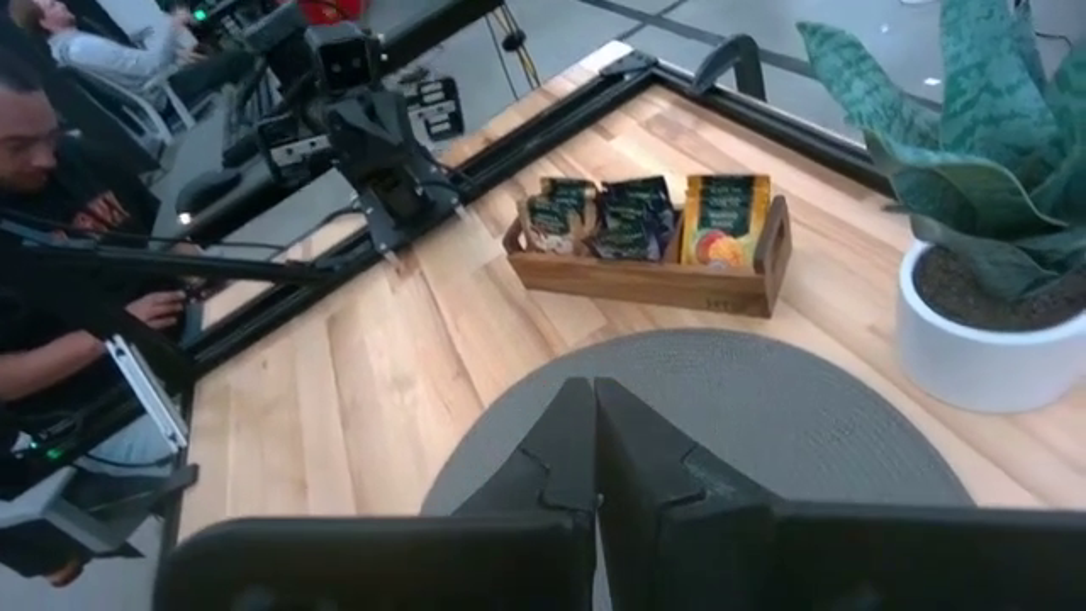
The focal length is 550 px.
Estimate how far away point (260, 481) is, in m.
0.54
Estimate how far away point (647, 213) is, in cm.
45.9
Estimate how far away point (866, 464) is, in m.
0.34
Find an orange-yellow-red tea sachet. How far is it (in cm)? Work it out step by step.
Pixel: (725, 211)
Edges: (685, 217), (764, 222)
Span in pixels = sqrt((764 - 685)**2 + (222 - 217)**2) = 79 px
Real span ~ 6.3 cm
Depth = focal length * real span / span in pixels = 550 * 6.3 / 79 = 43.9 cm
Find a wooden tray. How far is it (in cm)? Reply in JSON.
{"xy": [737, 291], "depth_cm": 42.4}
